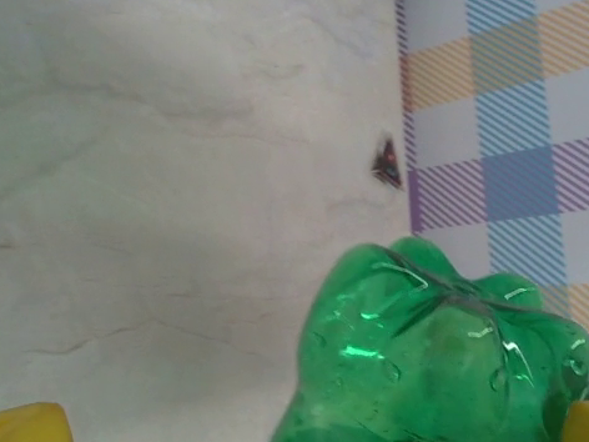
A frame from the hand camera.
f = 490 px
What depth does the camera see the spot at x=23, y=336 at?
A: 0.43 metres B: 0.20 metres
B
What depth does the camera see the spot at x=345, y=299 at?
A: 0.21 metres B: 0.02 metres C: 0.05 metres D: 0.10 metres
D
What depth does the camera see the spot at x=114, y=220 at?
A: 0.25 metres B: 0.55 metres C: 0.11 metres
A
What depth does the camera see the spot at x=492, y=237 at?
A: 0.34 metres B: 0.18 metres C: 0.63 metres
C
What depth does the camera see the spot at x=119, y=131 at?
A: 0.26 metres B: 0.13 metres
A
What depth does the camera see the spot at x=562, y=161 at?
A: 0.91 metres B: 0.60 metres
B
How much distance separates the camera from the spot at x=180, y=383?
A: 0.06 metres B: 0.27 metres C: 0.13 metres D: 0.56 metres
B
